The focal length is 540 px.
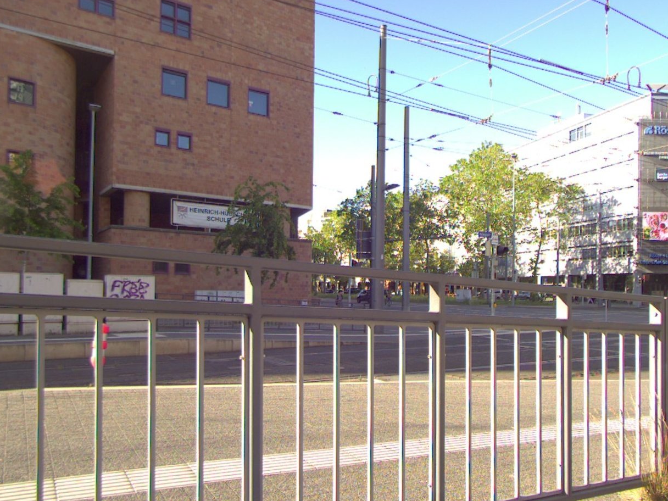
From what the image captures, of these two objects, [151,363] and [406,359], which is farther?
[406,359]

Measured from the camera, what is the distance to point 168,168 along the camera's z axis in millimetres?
29772

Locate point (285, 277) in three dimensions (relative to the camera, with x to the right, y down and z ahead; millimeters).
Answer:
(-3029, 1637, 33620)

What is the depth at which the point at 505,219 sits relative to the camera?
64.2 metres

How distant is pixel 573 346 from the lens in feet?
42.3

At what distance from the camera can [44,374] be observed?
26.4 feet

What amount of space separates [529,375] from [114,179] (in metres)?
25.9

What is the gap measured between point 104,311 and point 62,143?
18392mm

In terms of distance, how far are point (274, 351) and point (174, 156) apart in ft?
70.0

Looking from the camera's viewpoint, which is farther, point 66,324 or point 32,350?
point 66,324

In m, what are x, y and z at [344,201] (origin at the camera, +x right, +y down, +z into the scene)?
(1.38, -6.17, 71.58)

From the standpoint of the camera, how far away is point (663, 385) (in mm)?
6941

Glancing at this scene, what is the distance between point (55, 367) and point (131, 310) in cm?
479

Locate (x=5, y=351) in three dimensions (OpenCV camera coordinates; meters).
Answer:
(-5.87, 1.73, 9.56)

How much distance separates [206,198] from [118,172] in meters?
4.89

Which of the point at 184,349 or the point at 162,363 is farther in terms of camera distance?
the point at 184,349

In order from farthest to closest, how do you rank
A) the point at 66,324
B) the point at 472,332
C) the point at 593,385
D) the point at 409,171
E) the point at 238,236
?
1. the point at 409,171
2. the point at 238,236
3. the point at 472,332
4. the point at 66,324
5. the point at 593,385

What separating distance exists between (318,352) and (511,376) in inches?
191

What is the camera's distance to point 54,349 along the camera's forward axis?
9.97 metres

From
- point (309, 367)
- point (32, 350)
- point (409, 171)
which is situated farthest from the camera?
point (409, 171)

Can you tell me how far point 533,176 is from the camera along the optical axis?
6380 cm

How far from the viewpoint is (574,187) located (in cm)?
6263

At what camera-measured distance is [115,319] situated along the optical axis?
13.2 m
